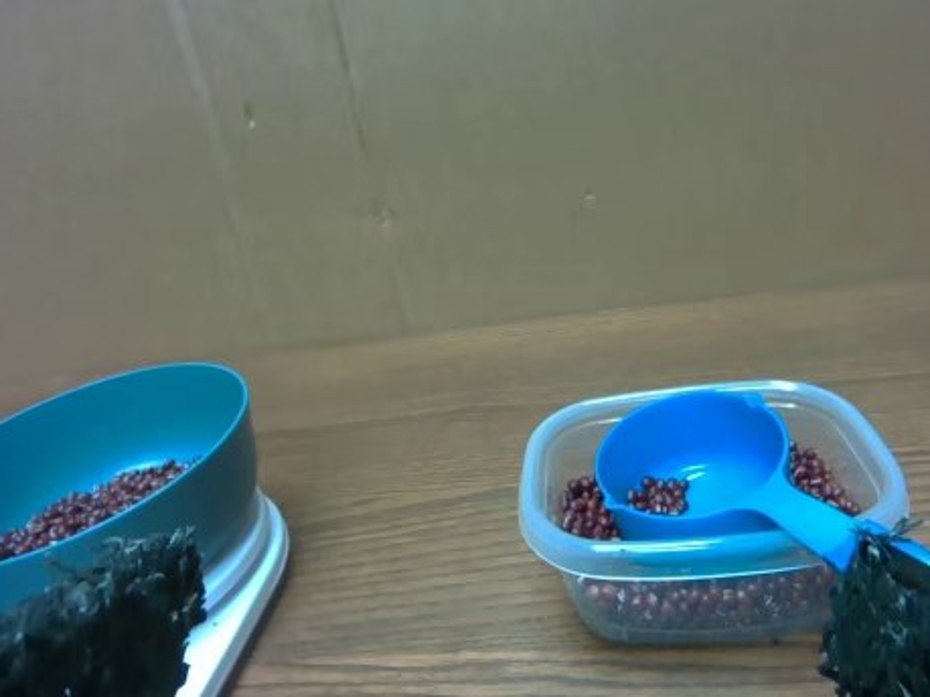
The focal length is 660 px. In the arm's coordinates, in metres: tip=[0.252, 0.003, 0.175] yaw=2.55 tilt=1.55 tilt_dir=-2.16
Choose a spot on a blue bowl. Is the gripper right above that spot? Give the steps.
Blue bowl: pixel (155, 414)
Where the gripper would land: below the image
Gap right in the image ~ -0.250 m
Gap up in the image ~ 0.268 m
Image right, in the arm's axes = (cos(yaw), sin(yaw)) = (cos(2.55), sin(2.55)) = (-0.830, 0.558)
Image up, in the arm's axes = (-sin(yaw), cos(yaw)) = (-0.558, -0.830)
Move = gap right * image right + gap up * image up = -0.250 * (-0.830, 0.558) + 0.268 * (-0.558, -0.830) = (0.058, -0.362) m
New position = tip + move = (0.252, 0.003) + (0.058, -0.362) = (0.310, -0.359) m
Length of the move = sqrt(0.058**2 + (-0.362)**2) = 0.367 m
Lined up (within 0.02 m)? 0.367 >= 0.02, so no
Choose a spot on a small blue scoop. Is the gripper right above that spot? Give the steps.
Small blue scoop: pixel (704, 436)
Where the gripper would land: below the image
Gap right in the image ~ 0.071 m
Gap up in the image ~ 0.210 m
Image right, in the arm's axes = (cos(yaw), sin(yaw)) = (cos(2.55), sin(2.55)) = (-0.830, 0.558)
Image up, in the arm's axes = (-sin(yaw), cos(yaw)) = (-0.558, -0.830)
Move = gap right * image right + gap up * image up = 0.071 * (-0.830, 0.558) + 0.210 * (-0.558, -0.830) = (-0.176, -0.135) m
New position = tip + move = (0.252, 0.003) + (-0.176, -0.135) = (0.076, -0.132) m
Length of the move = sqrt((-0.176)**2 + (-0.135)**2) = 0.222 m
Lined up (within 0.02 m)? 0.222 >= 0.02, so no
